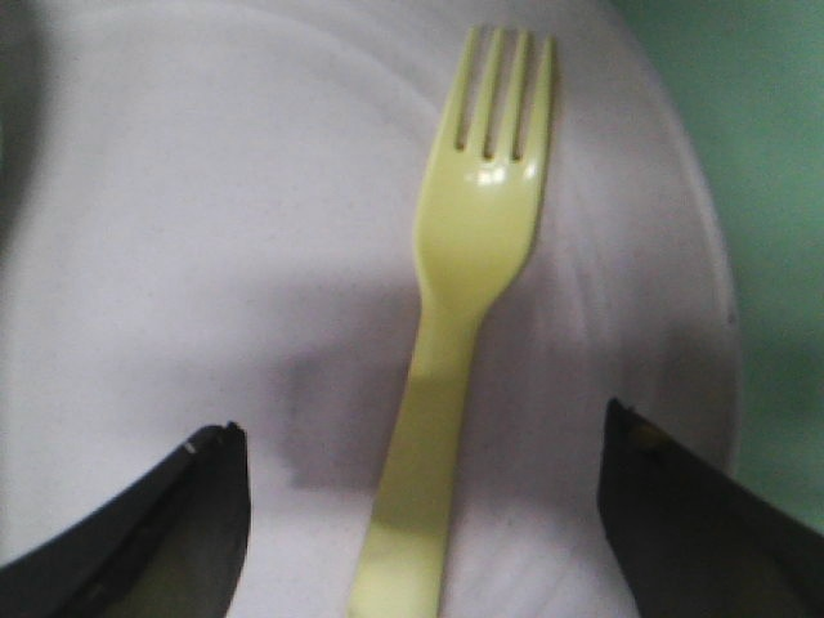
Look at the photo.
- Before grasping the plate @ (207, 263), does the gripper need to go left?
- Yes
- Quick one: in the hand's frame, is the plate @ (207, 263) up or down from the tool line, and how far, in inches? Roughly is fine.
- It's 1 in up in the gripper's frame.
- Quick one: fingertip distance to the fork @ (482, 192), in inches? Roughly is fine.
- 2 in from the fingertips.
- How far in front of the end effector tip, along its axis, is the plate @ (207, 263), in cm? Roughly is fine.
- 4 cm.
